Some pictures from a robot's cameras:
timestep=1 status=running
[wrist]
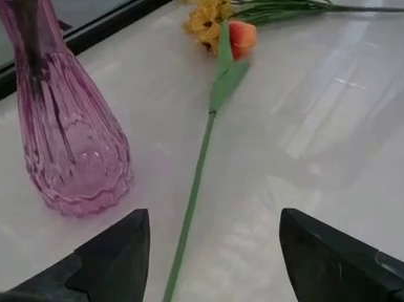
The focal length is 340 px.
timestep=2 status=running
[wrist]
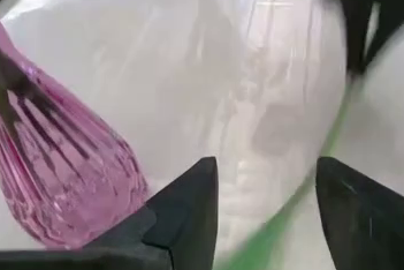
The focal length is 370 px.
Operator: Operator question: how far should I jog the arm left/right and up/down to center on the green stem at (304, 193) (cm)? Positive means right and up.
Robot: 3.2, -6.5
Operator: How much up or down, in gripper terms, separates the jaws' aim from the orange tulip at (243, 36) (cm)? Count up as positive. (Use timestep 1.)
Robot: 6.3
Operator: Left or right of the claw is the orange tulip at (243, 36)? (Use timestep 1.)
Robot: right
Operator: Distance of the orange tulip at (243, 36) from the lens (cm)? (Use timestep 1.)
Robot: 33.8
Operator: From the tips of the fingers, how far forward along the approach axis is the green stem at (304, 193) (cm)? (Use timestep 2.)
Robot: 9.3
